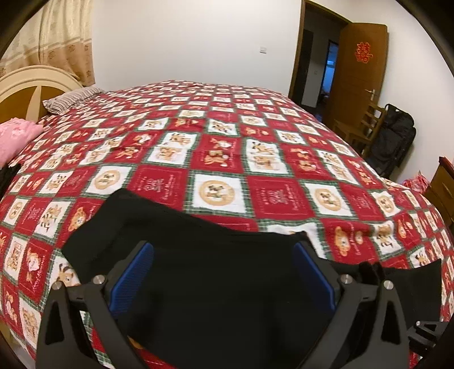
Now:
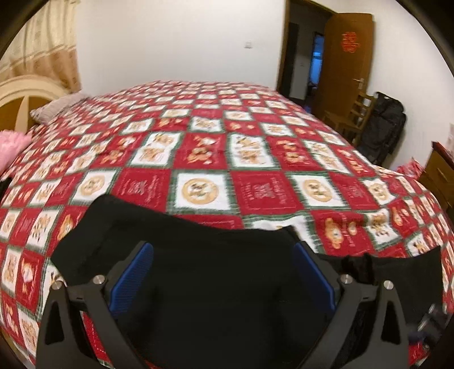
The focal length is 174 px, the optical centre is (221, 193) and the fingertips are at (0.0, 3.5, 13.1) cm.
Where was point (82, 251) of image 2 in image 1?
[95, 245]
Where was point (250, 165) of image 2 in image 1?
[265, 170]
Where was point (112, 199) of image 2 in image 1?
[129, 194]
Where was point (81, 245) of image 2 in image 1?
[94, 238]
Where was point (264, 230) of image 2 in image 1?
[278, 233]
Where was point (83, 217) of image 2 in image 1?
[97, 211]
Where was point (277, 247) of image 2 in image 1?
[279, 248]
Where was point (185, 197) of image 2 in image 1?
[202, 198]
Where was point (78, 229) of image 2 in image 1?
[91, 222]
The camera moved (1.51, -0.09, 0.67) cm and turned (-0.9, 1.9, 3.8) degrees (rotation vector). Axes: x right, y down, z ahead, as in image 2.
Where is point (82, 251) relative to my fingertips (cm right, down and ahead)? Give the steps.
Same point in image 1: (95, 245)
Lens distortion: too large to triangulate
Depth ~ 13.8 cm
Right of the camera ~ -15.3 cm
Down from the camera ~ 6.4 cm
From the fingertips = (right, down, depth) - fingertips = (-15.3, 6.4, 13.8) - (0.0, 3.5, 13.1) = (-15.3, 2.9, 0.7) cm
Would the fingertips close on that exact spot? no
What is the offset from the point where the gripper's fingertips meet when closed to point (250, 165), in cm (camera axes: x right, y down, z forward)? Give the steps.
Same point in image 1: (265, 170)
Lens distortion: small
Corrected for the turn = (265, 170) rotated by (0.9, -1.9, -3.8) degrees = (257, 165)
Shift in x = 257 - 250 = 7 px, too small to triangulate
Depth ~ 30.6 cm
Right of the camera = (x - centre x) * depth / focal length = (250 - 221) * 30.6 / 174 = 5.1 cm
Down from the camera = (y - centre y) * depth / focal length = (165 - 193) * 30.6 / 174 = -4.9 cm
From the fingertips = (right, down, depth) - fingertips = (5.1, -4.9, 30.6) - (0.0, 3.5, 13.1) = (5.1, -8.4, 17.5) cm
Would the fingertips close on that exact spot? no
